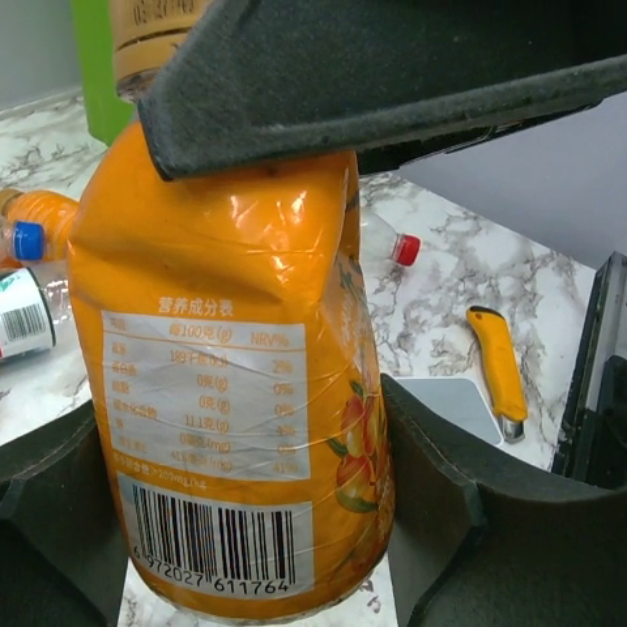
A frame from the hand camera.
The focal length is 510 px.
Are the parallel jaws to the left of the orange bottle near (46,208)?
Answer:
No
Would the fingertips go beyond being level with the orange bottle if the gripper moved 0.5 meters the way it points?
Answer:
Yes
